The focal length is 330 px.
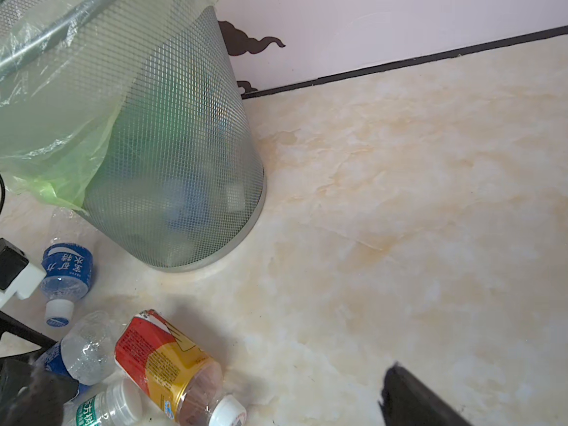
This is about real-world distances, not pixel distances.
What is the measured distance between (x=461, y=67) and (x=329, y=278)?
0.319 meters

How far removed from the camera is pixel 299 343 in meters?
0.324

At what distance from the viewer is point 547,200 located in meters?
0.351

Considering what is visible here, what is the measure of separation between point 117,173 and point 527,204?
1.209 ft

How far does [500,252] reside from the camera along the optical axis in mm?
335

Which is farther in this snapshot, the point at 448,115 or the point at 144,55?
the point at 448,115

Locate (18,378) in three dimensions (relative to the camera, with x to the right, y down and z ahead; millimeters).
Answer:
(-216, 128, 239)

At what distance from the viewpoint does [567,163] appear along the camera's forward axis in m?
0.367

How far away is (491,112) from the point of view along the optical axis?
0.419 m

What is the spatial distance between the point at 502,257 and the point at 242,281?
0.240m

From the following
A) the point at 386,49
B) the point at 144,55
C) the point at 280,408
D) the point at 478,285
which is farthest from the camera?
the point at 386,49

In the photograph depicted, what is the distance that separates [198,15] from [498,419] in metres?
0.350

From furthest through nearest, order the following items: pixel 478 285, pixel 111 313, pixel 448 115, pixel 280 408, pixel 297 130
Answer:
pixel 297 130
pixel 448 115
pixel 111 313
pixel 478 285
pixel 280 408

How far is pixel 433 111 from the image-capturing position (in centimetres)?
44.0

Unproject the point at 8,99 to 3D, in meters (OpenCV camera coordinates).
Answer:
(-0.155, -0.060, 0.158)

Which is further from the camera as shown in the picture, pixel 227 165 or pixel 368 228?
pixel 368 228

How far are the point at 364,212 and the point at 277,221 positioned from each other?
97 millimetres

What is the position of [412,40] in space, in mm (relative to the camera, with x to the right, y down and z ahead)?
(179, -236, 513)

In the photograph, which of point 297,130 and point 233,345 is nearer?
point 233,345

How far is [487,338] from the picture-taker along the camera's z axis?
0.987ft

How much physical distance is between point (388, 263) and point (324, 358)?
0.106 metres

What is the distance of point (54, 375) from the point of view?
0.291 meters

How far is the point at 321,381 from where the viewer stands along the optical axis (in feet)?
0.997
